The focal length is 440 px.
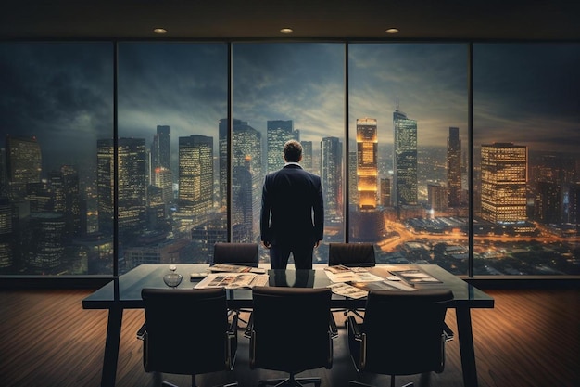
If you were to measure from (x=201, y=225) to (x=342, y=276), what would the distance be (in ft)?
9.31

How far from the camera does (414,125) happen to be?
546cm

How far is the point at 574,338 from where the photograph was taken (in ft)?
12.7

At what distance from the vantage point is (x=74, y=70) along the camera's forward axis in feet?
18.2

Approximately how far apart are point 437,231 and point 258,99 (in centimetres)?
279

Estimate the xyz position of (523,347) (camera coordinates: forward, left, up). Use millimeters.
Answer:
(3670, -1973, -1297)

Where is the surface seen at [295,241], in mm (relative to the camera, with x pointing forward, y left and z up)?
(3758, -44, -416)

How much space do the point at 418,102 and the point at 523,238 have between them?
221 centimetres

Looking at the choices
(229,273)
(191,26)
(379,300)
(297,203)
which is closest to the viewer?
(379,300)

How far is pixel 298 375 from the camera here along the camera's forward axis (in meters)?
3.12

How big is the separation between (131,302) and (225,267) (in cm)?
90

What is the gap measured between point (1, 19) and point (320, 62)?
3569mm

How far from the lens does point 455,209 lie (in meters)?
5.49

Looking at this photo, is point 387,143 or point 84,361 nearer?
point 84,361

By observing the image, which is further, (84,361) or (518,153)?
(518,153)

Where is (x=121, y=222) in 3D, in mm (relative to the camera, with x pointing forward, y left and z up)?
(5531, 2138, -365)

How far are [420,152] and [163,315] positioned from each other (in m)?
4.09

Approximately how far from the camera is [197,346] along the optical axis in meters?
2.30

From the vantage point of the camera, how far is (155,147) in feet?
17.9

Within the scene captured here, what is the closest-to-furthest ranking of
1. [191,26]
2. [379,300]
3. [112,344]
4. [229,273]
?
1. [379,300]
2. [112,344]
3. [229,273]
4. [191,26]

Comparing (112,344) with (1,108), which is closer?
(112,344)

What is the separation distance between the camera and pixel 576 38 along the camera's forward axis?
5.42 m

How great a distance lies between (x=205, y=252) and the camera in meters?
5.38
